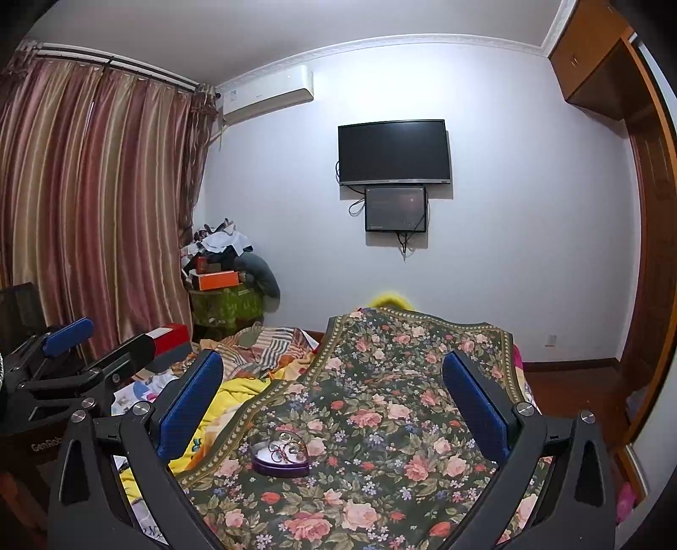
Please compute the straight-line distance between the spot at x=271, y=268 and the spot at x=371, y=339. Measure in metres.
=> 1.319 metres
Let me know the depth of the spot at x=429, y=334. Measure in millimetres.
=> 951 millimetres
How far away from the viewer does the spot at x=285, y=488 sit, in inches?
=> 12.4 inches
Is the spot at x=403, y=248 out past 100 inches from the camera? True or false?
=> false
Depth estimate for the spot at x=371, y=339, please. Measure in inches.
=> 37.1 inches
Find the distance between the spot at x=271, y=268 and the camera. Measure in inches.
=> 81.2 inches
